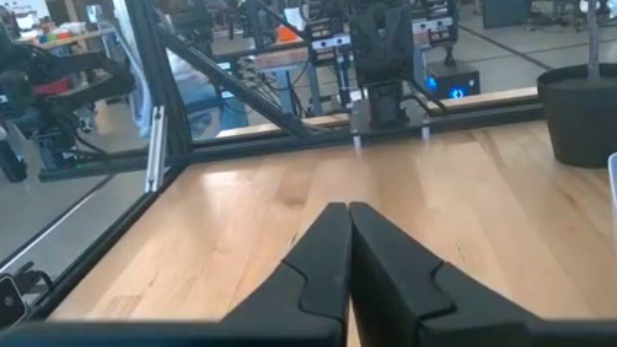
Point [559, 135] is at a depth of 554 mm.
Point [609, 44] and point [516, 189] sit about 4016 mm from each other.
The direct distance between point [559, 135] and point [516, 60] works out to 3297 mm.
